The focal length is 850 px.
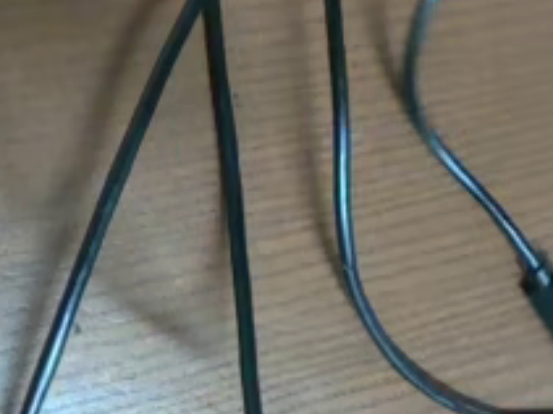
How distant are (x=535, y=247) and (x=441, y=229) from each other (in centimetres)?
3.7

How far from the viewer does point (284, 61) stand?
0.823ft

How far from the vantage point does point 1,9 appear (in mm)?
221

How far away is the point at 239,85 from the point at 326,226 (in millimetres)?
50

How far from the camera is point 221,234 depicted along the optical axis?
24.4cm

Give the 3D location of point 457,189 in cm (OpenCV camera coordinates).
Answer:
(5.8, -0.6, 27.4)

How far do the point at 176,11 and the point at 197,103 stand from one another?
0.087ft

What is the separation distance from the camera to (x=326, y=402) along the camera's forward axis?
257mm

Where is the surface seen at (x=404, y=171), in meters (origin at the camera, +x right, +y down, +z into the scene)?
(0.040, -0.011, 0.267)

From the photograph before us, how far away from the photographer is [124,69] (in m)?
0.233

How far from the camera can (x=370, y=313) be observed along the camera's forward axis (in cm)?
25.9

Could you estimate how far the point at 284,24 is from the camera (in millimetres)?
251

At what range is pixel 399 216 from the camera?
0.873 feet

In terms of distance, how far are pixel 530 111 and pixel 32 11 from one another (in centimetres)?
16.3

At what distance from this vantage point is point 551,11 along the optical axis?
288mm

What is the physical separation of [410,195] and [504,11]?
71mm

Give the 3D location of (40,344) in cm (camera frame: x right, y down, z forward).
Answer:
(-6.2, 3.6, 22.5)

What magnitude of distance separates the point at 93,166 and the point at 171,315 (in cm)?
4.7
